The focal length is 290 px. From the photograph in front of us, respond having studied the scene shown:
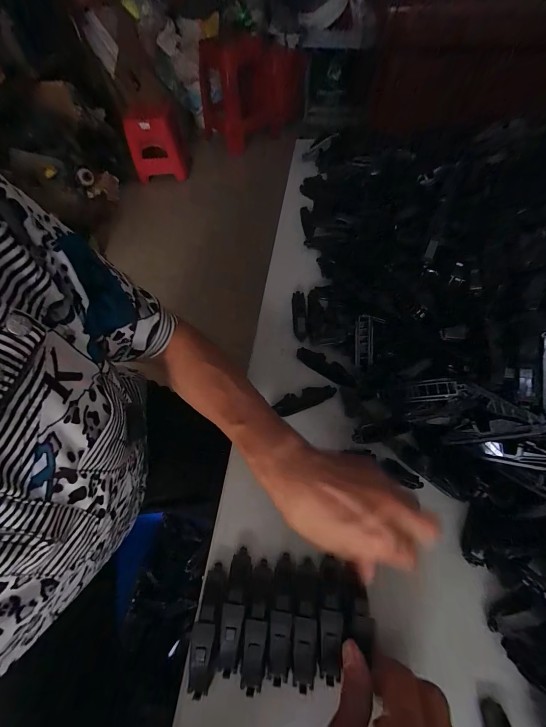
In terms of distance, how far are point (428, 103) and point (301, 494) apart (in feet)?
3.338

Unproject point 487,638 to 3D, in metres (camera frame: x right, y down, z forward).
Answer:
(0.174, 0.223, 0.235)

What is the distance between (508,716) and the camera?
0.697 ft

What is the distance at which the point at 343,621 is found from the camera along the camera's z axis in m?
0.226

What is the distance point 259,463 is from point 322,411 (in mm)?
139

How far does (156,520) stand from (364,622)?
59.8cm

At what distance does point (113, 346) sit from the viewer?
256 millimetres

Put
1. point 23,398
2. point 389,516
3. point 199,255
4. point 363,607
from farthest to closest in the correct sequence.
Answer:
point 199,255 → point 363,607 → point 389,516 → point 23,398

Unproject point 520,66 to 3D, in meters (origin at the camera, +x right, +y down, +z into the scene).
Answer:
(0.576, -0.691, 0.675)

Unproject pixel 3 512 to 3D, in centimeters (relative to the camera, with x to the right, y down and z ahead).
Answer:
(-15.7, 8.7, 16.9)

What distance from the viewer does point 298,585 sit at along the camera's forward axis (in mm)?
248

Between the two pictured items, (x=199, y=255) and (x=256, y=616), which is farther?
(x=199, y=255)

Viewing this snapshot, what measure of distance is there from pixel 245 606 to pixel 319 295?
1.192 ft

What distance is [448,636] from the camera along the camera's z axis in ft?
0.764

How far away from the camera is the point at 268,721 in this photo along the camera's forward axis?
0.808 feet

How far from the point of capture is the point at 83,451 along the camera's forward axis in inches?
8.10

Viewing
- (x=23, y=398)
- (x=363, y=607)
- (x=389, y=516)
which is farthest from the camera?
(x=363, y=607)

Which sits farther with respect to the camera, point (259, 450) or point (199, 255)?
point (199, 255)

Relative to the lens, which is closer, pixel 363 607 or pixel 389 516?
pixel 389 516

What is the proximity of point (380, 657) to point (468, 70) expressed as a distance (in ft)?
3.556

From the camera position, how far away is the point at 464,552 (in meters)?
0.259

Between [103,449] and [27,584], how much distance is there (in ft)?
0.303

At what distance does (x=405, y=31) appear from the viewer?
0.572 metres
